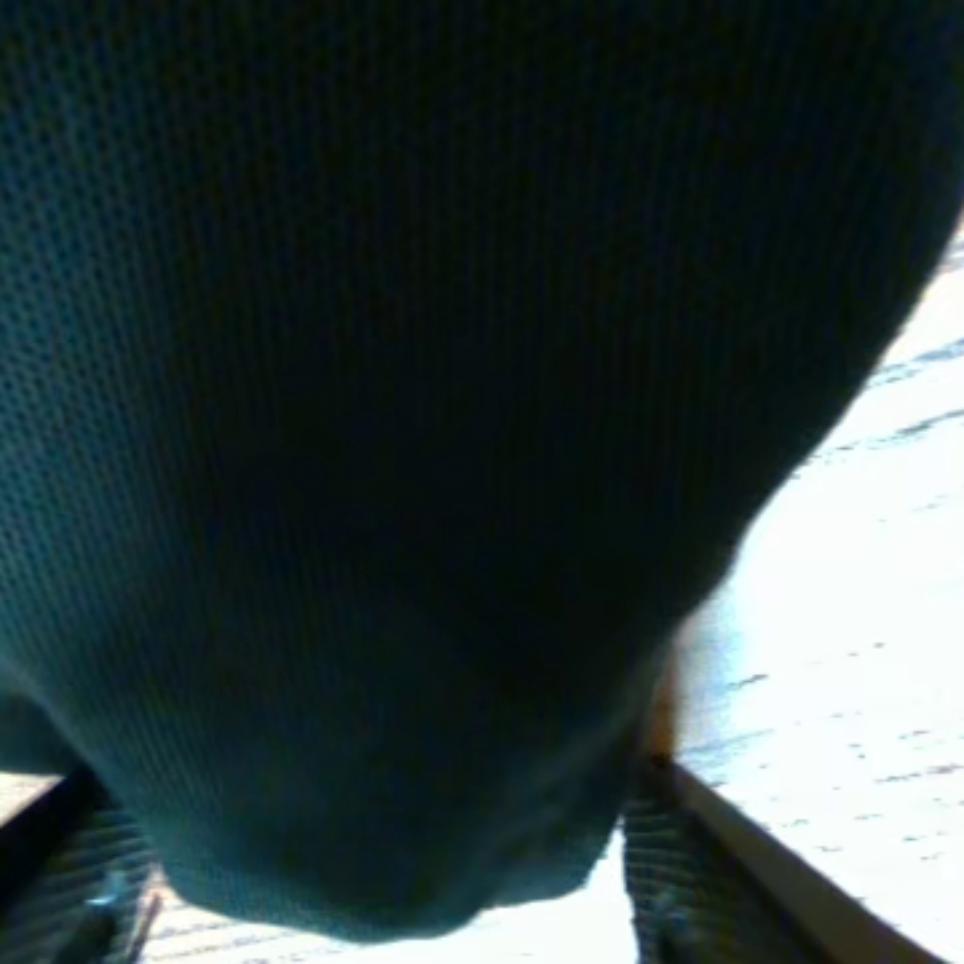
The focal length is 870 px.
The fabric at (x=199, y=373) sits 5.9 cm from the gripper's fingertips.
